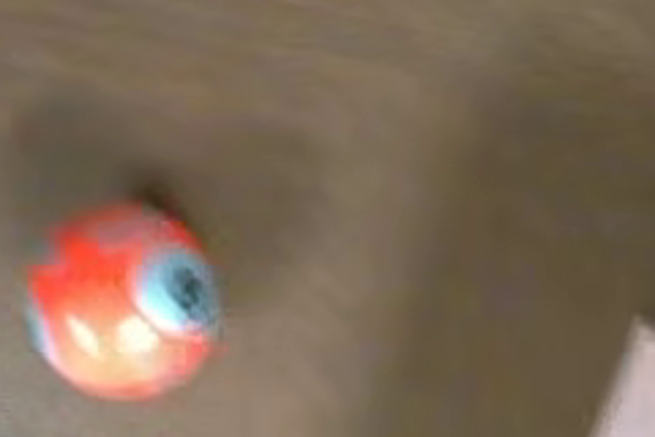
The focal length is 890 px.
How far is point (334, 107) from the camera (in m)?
0.314
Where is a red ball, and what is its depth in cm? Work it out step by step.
Location: (126, 301)
Opposite edges: (100, 211), (146, 397)
Apparent span = √((146 - 100)² + (397 - 211)²) = 192 px
Real span ≈ 6.0 cm
Depth = focal length × real span / apparent span = 890 × 6.0 / 192 = 27.8 cm
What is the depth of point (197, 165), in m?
0.317
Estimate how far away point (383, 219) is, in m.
0.316
